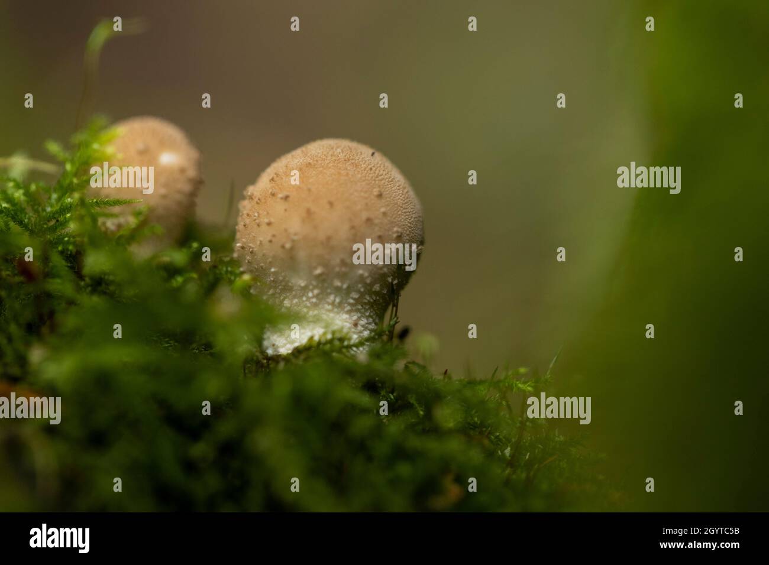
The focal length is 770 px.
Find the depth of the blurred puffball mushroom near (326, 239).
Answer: ~11.3 cm
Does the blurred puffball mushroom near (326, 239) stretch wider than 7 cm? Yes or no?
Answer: no
